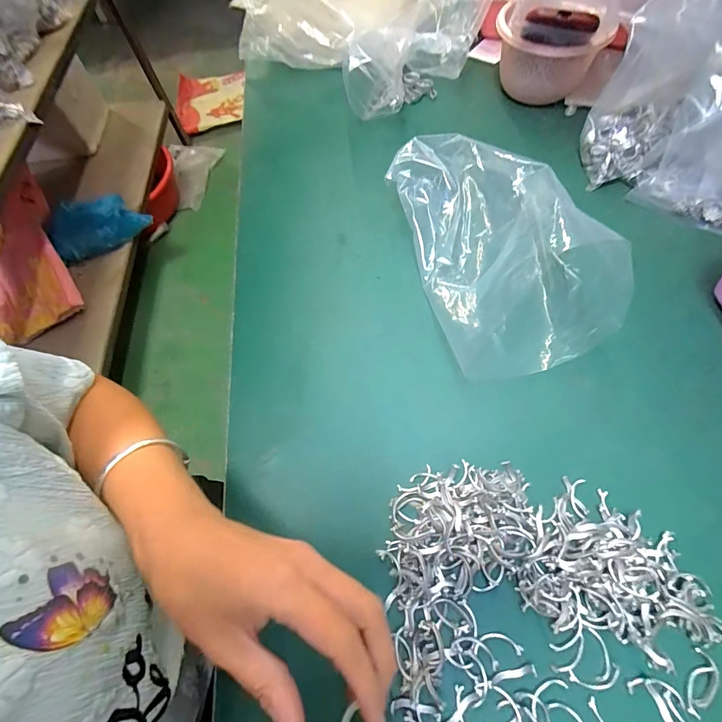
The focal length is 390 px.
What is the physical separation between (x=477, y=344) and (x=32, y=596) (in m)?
0.374

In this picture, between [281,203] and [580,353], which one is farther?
[281,203]

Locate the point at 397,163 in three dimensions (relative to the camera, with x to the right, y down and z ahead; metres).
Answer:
(0.041, -0.221, 0.432)

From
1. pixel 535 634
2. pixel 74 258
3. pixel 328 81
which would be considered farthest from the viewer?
pixel 74 258

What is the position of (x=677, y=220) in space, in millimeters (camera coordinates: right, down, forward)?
(371, -166, 452)

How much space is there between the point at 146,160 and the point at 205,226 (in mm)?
285

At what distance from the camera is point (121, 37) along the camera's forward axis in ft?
6.111

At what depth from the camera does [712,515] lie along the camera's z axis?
32.2cm

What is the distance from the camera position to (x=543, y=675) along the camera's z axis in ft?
0.893

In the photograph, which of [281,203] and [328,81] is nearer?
[281,203]

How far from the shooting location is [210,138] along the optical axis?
1624mm

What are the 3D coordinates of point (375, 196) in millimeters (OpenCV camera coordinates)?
(18, -212, 498)

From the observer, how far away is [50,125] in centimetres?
122.3

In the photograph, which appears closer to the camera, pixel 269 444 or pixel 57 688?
pixel 57 688

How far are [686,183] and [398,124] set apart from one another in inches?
14.65

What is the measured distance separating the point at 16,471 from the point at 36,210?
4.649 ft

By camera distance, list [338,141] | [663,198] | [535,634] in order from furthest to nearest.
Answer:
[338,141] > [663,198] > [535,634]

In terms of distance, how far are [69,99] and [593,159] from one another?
1.457 m

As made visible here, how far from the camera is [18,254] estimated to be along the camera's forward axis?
1080mm

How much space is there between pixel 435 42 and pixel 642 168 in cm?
35.2

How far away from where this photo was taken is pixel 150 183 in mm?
1408

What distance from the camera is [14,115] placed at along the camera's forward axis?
32.14 inches

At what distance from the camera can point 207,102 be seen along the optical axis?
5.669 feet
